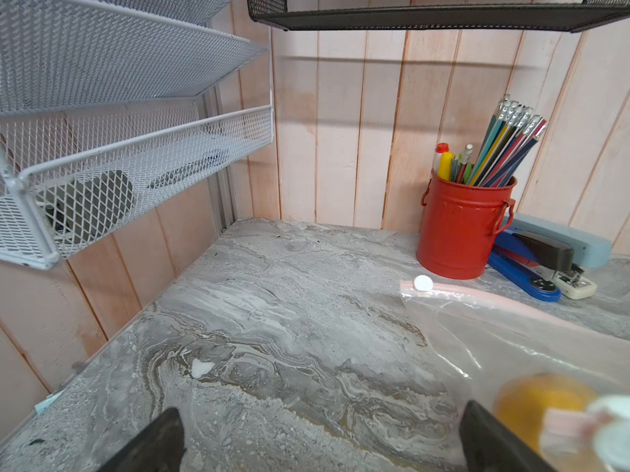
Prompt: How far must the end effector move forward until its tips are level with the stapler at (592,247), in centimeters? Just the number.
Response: 21.2

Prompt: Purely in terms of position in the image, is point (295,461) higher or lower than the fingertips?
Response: lower

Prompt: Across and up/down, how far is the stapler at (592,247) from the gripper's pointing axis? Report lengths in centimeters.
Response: right by 29.3 and down by 4.1

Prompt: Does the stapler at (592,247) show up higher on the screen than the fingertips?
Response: yes

